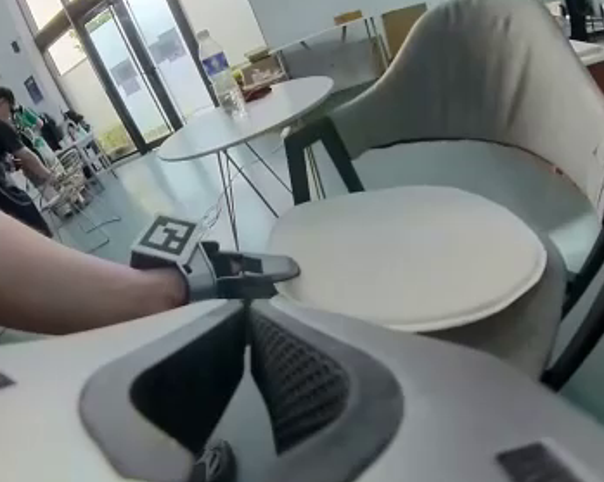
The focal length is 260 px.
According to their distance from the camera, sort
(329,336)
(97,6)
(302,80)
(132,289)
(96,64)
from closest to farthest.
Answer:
(329,336) → (132,289) → (302,80) → (97,6) → (96,64)

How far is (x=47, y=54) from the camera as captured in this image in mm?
2172

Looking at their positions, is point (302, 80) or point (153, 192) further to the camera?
point (153, 192)

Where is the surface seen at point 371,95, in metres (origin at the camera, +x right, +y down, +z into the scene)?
(0.151, -0.283, 0.476)

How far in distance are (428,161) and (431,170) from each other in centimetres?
8.4

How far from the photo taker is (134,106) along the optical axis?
3.03 meters

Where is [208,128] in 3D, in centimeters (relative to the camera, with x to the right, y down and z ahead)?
(-22.6, -27.3, 57.1)

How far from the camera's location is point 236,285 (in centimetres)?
28.8

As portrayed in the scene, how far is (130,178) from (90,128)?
1405 mm

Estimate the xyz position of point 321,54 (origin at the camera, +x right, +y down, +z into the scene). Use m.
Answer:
(0.313, -2.123, 2.557)

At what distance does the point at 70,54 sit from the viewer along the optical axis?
2.29m

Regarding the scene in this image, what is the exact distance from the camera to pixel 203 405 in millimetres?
87

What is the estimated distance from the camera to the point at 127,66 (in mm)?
2616

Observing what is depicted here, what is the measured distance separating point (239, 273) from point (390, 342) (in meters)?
0.23

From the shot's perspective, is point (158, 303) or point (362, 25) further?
point (362, 25)

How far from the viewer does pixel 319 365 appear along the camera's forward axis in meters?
0.08

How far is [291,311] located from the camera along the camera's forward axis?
0.10 metres

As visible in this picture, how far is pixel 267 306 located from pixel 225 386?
0.04 m

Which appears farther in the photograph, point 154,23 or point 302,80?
point 154,23

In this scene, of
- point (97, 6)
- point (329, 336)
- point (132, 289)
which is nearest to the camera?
point (329, 336)

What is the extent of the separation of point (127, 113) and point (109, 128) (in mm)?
481

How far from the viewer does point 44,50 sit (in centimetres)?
211.2

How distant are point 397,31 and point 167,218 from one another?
3.60 m
